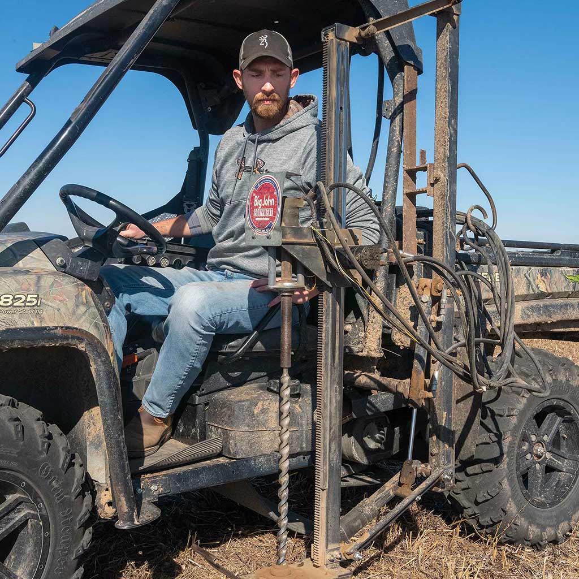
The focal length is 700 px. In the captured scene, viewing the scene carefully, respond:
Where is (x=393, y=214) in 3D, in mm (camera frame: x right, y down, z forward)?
(457, -330, 3100)

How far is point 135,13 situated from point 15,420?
1.88 meters

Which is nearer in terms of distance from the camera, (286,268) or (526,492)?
(286,268)

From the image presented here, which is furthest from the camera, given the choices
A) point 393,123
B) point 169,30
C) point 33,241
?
point 169,30

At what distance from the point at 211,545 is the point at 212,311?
4.36ft

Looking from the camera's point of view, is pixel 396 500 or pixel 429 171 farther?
pixel 396 500

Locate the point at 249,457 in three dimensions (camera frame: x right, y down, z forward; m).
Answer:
(-0.17, 0.69, 2.91)

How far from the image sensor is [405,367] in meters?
3.51

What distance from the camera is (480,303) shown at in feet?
11.1

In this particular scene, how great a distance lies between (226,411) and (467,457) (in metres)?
1.25

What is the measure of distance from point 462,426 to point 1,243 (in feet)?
7.15

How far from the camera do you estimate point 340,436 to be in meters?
2.79

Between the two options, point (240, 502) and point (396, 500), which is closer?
point (240, 502)

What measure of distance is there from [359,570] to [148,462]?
1122 millimetres

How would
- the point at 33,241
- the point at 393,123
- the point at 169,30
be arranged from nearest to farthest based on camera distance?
the point at 33,241
the point at 393,123
the point at 169,30

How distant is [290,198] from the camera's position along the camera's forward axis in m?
2.61

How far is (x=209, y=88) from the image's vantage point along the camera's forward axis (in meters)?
4.10

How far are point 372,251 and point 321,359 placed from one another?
0.47 m

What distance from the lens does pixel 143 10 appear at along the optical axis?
3.09 metres

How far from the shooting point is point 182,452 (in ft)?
9.27

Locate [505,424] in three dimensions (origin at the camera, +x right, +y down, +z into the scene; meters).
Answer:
(1.03, 0.65, 3.37)

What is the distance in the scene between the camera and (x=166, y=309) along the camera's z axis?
3154 mm

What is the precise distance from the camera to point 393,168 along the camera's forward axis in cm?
305
